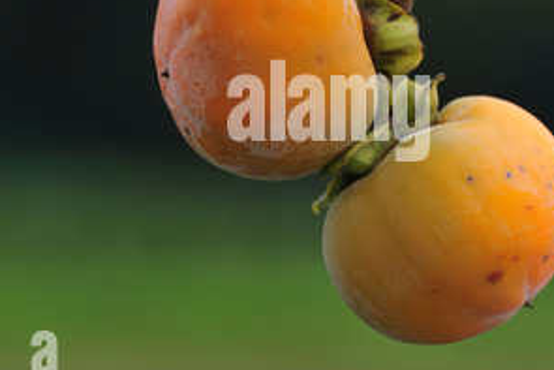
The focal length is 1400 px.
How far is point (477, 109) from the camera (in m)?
0.379
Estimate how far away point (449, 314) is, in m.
0.364
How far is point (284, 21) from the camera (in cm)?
32.8
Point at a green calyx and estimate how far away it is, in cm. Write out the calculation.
Location: (382, 136)
Opposite edges: (312, 209), (442, 74)
Apparent size = √((442 − 312)² + (209 − 74)²) = 187 px
True size ≈ 5.0 cm
Depth = focal length × true size / apparent size = 1400 × 5.0 / 187 = 37.4 cm
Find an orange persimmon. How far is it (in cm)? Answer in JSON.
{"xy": [455, 226], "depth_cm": 35.3}
